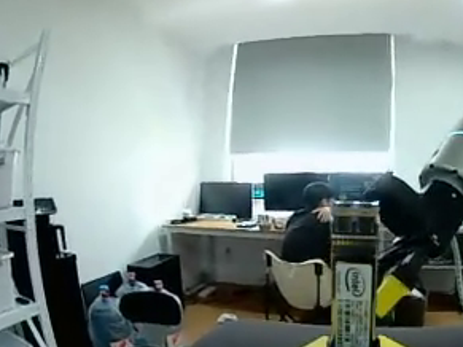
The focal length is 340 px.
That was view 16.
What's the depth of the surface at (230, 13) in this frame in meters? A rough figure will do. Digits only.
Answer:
2.8
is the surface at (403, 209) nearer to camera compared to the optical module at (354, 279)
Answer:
no
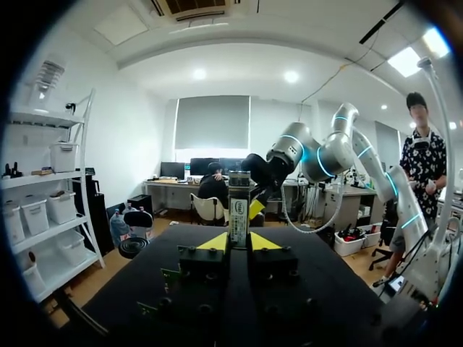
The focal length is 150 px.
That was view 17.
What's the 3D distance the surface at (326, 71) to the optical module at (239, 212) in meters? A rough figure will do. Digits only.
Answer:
2.7
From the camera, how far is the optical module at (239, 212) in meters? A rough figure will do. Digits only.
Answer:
0.1
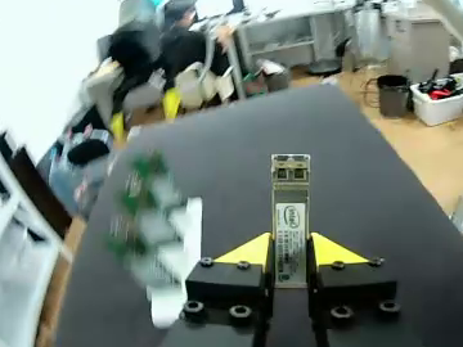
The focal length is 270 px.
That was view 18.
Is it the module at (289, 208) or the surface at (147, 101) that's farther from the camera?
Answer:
surface at (147, 101)
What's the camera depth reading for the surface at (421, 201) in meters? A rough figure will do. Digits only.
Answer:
0.4
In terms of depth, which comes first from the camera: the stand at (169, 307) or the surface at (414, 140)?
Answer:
stand at (169, 307)
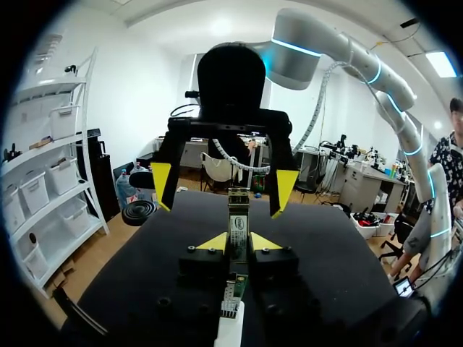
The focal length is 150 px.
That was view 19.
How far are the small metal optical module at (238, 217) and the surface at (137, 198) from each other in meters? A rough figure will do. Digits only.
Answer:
2.0
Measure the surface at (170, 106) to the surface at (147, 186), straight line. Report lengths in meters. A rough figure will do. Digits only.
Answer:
2.2
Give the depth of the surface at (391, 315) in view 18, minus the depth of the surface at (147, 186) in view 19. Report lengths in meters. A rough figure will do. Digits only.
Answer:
-1.1
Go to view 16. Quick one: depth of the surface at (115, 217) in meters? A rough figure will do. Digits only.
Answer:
2.5
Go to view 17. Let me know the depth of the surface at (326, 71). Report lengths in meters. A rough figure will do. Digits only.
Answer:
1.7
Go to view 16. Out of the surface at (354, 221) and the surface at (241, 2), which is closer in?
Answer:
surface at (354, 221)
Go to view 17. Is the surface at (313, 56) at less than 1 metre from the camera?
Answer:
no
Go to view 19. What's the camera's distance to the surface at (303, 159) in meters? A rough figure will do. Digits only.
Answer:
2.6
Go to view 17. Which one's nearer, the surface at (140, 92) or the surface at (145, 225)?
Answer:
surface at (145, 225)
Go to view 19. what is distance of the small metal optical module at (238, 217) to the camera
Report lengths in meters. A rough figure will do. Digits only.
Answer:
0.1
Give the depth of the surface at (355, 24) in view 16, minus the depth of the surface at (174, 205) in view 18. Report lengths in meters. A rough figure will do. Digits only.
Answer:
2.3
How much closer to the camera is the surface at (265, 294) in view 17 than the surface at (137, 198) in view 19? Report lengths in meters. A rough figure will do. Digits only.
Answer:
1.5
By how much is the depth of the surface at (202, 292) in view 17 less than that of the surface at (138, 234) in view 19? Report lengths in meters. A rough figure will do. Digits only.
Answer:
0.3
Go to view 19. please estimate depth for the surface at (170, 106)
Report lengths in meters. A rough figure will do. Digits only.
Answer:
2.6
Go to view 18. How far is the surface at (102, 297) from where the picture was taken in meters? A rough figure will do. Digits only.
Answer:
0.4
